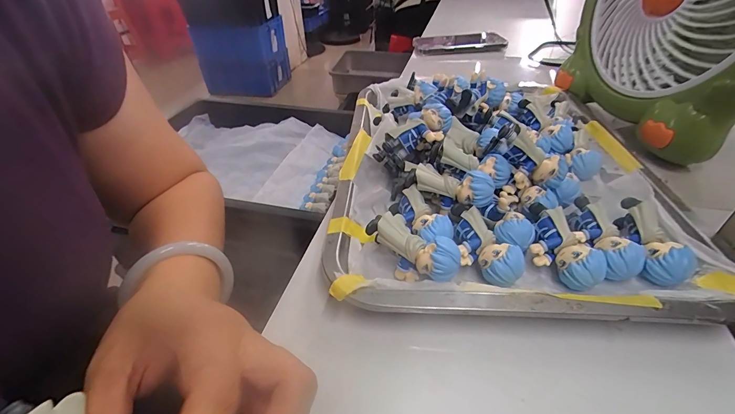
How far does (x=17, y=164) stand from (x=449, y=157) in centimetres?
27.2

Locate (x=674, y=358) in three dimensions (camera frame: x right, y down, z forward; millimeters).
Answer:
(169, 83, 192)

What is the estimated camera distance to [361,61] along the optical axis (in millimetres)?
1853

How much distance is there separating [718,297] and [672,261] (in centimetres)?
2.6

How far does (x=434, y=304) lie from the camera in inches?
7.71

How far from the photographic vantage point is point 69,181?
0.21 metres

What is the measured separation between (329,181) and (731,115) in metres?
0.57

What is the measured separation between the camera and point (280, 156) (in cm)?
81.6

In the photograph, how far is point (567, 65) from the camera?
458mm

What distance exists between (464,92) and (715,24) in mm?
199

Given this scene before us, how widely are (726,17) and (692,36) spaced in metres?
0.02

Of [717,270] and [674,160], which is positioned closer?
[717,270]

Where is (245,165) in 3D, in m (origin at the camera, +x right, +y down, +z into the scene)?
(-0.287, -0.098, 0.822)

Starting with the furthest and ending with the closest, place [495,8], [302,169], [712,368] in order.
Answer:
[495,8]
[302,169]
[712,368]

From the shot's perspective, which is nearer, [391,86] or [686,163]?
[686,163]

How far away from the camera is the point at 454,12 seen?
1.18 m

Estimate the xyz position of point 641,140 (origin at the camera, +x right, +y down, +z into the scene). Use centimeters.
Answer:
(26.4, -6.4, 33.6)

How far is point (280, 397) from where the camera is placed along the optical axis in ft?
0.42

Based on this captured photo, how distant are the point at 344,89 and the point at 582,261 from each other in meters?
1.51

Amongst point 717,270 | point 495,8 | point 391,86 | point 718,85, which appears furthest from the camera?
point 495,8

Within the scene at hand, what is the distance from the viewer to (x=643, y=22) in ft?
1.10

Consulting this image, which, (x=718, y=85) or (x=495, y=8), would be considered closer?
(x=718, y=85)

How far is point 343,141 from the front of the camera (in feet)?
2.82
